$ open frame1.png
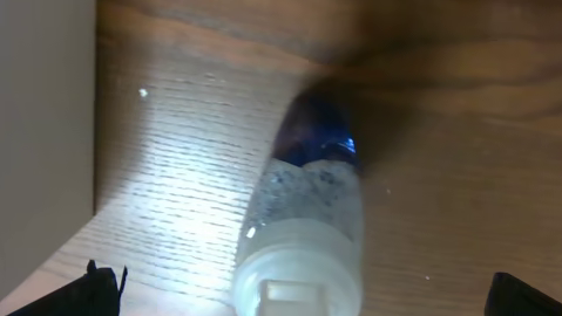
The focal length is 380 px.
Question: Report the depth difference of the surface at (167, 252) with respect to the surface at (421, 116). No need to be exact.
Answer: In this image, the surface at (167, 252) is behind the surface at (421, 116) by roughly 5 centimeters.

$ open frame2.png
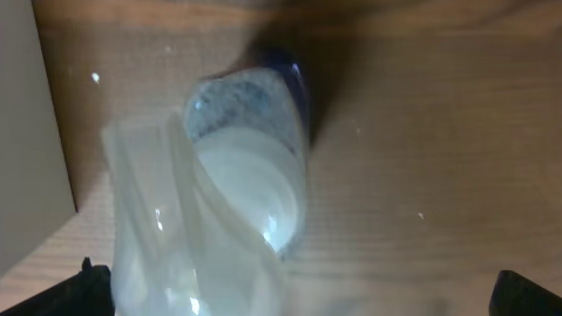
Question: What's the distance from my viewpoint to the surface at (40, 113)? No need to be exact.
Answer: The surface at (40, 113) has a depth from the camera of 23 centimeters.

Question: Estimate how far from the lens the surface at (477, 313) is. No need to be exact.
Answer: The distance between the camera and the surface at (477, 313) comes out to 27 centimeters.

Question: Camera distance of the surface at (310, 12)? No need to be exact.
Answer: The distance between the lens and the surface at (310, 12) is 21 centimeters.

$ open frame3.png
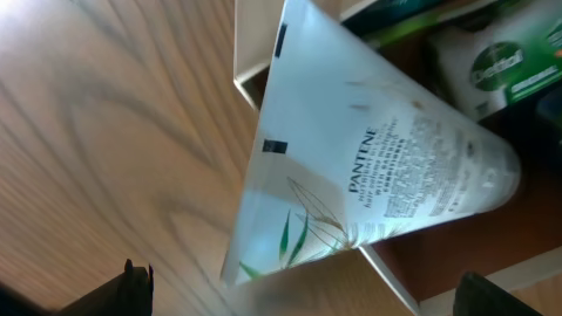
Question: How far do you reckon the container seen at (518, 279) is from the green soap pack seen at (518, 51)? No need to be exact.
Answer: The container seen at (518, 279) and the green soap pack seen at (518, 51) are 12 centimeters apart.

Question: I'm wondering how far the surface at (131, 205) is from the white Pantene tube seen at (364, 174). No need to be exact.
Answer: The real-world distance between the white Pantene tube seen at (364, 174) and the surface at (131, 205) is approximately 20 centimeters.

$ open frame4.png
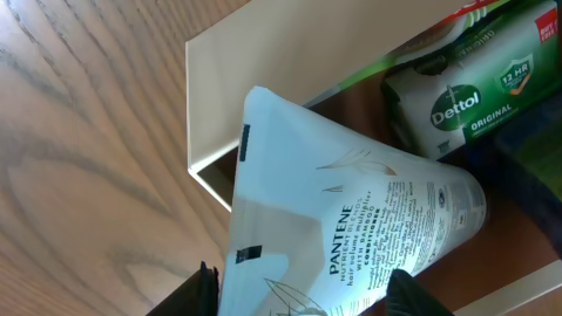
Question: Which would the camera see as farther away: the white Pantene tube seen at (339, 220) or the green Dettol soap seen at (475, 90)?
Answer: Seen from the camera, of the white Pantene tube seen at (339, 220) and the green Dettol soap seen at (475, 90) the further one is the green Dettol soap.

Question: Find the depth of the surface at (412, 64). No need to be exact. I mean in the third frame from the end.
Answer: In camera coordinates, the surface at (412, 64) has a depth of 22 centimeters.

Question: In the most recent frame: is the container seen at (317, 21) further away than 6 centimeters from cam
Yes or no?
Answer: Yes

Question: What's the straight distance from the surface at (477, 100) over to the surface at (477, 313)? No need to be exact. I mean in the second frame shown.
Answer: Taking depth into account, the surface at (477, 100) and the surface at (477, 313) are 16 centimeters apart.

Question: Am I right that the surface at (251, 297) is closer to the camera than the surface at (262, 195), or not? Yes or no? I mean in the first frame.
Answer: Yes

